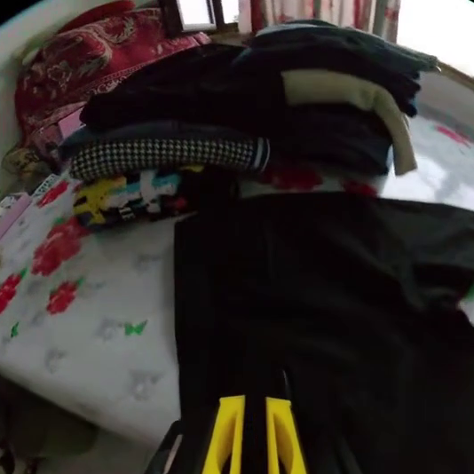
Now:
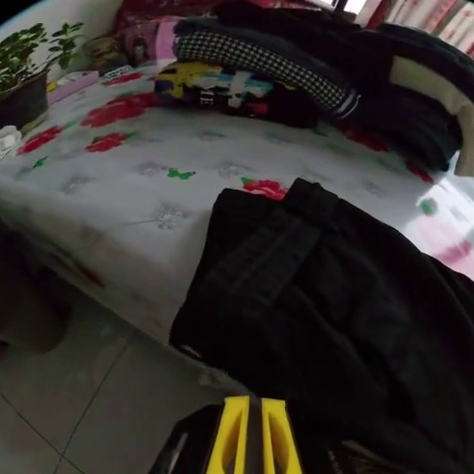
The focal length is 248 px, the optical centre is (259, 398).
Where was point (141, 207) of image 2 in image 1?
[116, 379]
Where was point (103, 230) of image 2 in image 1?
[96, 406]
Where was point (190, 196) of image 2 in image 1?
[152, 354]
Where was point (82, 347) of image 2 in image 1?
[116, 440]
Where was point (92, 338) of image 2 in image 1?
hidden
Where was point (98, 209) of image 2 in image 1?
[83, 386]
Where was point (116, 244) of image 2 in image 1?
[112, 418]
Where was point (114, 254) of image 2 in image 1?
[114, 425]
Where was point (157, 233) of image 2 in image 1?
[138, 404]
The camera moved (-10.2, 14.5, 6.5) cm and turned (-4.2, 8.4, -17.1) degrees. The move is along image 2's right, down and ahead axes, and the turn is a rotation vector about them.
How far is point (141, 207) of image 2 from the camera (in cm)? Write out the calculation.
Match in image 1: (116, 379)
Lens distortion: too large to triangulate
Depth by eye ≈ 28.2 cm
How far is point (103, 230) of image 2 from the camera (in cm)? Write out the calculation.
Match in image 1: (96, 406)
Lens distortion: too large to triangulate
Depth by eye ≈ 28.0 cm
